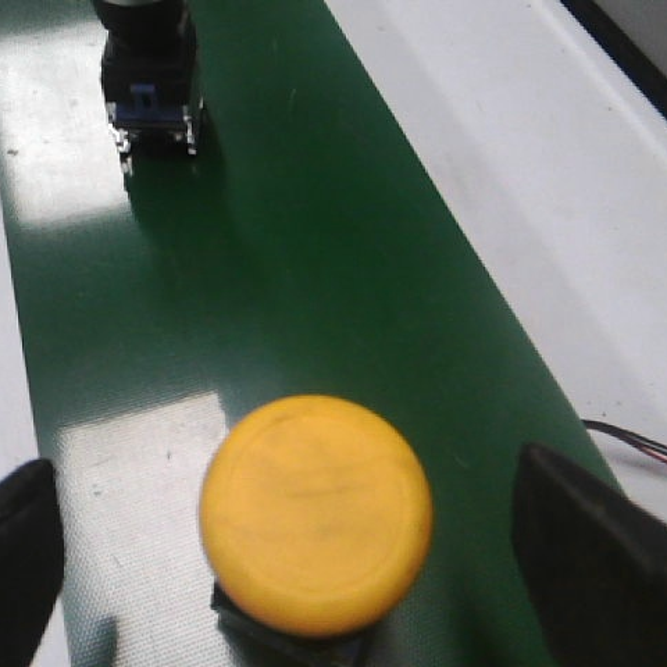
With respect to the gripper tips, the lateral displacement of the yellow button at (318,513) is 0.3 cm right.
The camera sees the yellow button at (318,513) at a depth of 11.3 cm.
